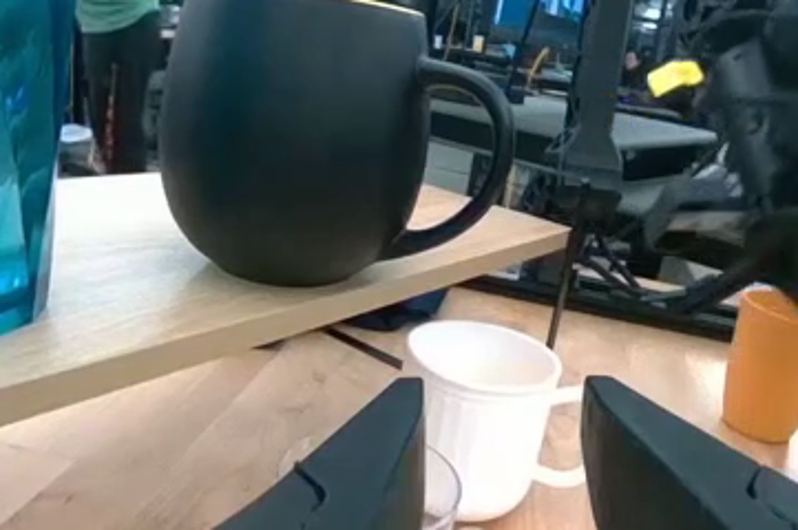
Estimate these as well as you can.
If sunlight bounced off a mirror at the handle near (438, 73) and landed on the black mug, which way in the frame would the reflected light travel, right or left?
left
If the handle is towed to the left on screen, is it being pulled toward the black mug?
yes
